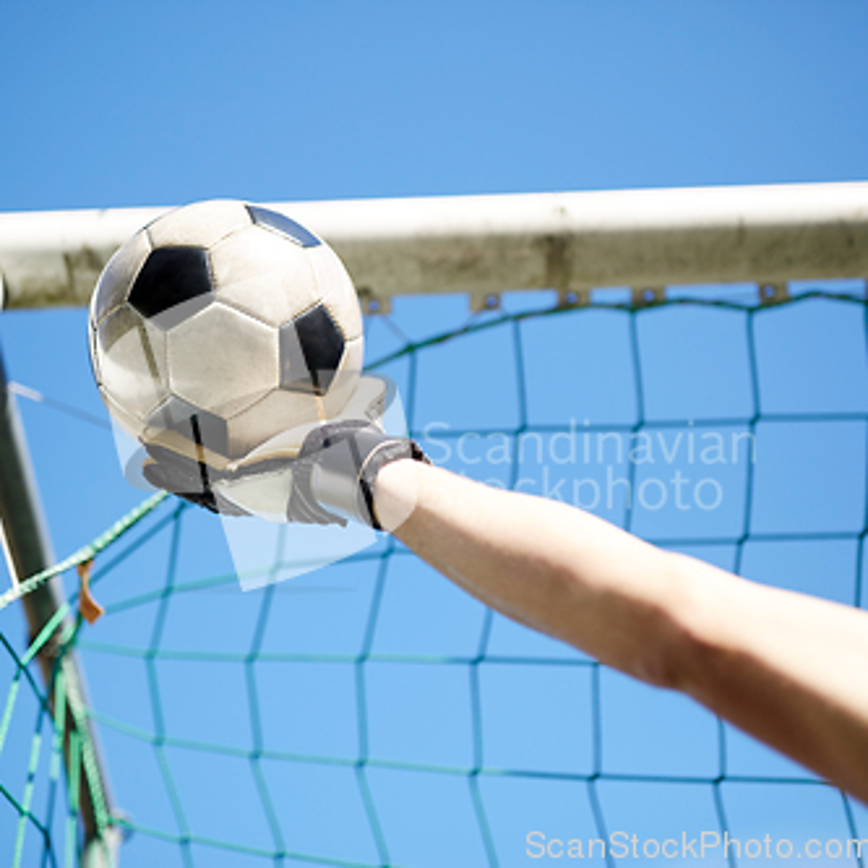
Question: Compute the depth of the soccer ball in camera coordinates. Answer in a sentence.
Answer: The soccer ball sits about 0.947 m away.

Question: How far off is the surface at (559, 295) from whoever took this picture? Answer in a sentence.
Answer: The surface at (559, 295) sits about 1.331 m away.

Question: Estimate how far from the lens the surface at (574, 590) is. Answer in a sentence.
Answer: The depth is 0.627 m.

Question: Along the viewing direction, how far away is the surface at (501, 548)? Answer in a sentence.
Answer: That's 0.653 m.

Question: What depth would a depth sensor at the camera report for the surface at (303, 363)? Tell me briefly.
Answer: Looks like 0.964 m.

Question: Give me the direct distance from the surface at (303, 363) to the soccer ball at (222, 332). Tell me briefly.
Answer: roughly 0.069 m

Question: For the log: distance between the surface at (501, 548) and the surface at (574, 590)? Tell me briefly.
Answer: About 0.049 m.

